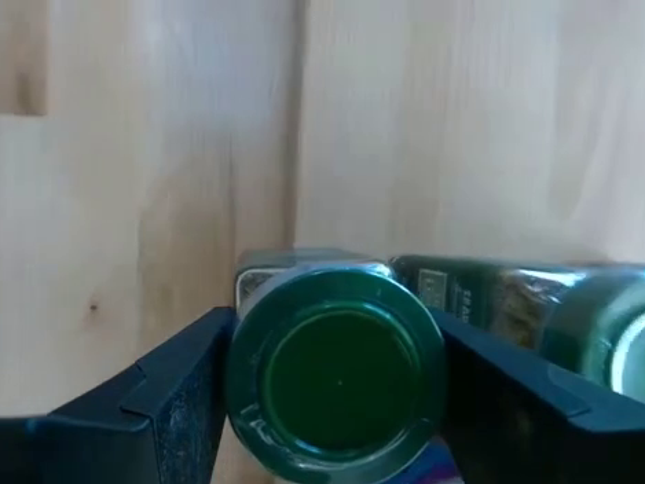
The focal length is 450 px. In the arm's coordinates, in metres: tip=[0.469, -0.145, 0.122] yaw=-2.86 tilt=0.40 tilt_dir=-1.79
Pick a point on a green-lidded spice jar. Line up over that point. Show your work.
Green-lidded spice jar: pixel (618, 322)
Where the gripper would land: (328, 325)
Offset right in the picture ≈ 0.059 m
Offset up in the picture ≈ 0.003 m
Picture right, in the arm's axes = (cos(yaw), sin(yaw)) = (cos(-2.86), sin(-2.86)) = (-0.961, -0.278)
Picture up, in the arm's axes = (-sin(yaw), cos(yaw)) = (0.278, -0.961)
Move = offset right × picture right + offset up × picture up = 0.059 × (-0.961, -0.278) + 0.003 × (0.278, -0.961) = (-0.056, -0.019) m
Target = tip + move = (0.469, -0.145) + (-0.056, -0.019) = (0.413, -0.164) m
Distance to move = √((-0.056)² + (-0.019)²) = 0.059 m
Lined up already (within 0.02 m)? 0.059 ≥ 0.02, so no
